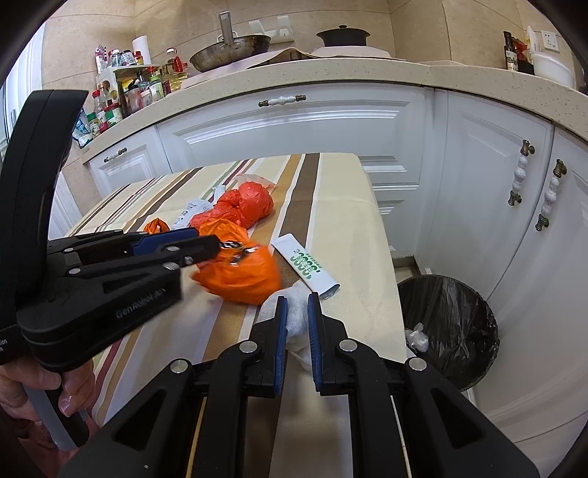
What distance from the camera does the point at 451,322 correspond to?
0.396 m

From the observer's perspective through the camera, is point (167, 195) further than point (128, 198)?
No

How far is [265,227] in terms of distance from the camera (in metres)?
0.253

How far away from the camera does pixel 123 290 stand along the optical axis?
6.3cm

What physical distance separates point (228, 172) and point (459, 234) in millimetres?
578

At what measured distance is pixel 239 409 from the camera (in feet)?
0.158

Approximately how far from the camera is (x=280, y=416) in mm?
105

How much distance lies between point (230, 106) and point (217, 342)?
0.571 m

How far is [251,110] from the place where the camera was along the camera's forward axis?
0.503 metres

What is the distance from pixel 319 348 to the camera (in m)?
0.077

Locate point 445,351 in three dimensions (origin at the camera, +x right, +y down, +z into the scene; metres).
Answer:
(0.315, 0.222, 0.365)

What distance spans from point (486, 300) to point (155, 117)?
38.34 inches

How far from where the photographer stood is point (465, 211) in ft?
1.430

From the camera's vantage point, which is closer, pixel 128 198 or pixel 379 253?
pixel 379 253

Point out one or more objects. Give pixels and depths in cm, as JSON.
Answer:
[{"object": "white crumpled tissue", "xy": [297, 317], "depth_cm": 11.3}, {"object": "trash bin", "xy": [450, 325], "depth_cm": 39.5}, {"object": "table", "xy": [353, 235], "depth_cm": 22.2}]

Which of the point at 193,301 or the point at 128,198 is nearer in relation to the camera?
the point at 193,301

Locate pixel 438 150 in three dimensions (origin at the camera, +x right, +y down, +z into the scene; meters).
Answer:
(0.405, -0.275, 0.508)

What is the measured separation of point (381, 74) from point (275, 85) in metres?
0.266
